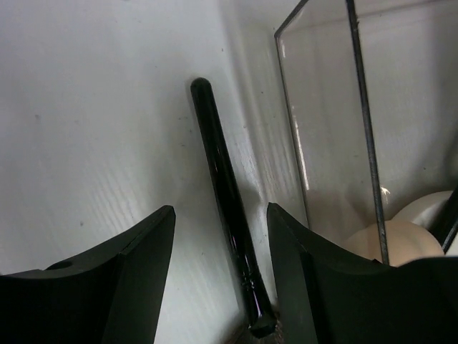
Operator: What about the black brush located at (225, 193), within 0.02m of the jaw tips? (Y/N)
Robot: Y
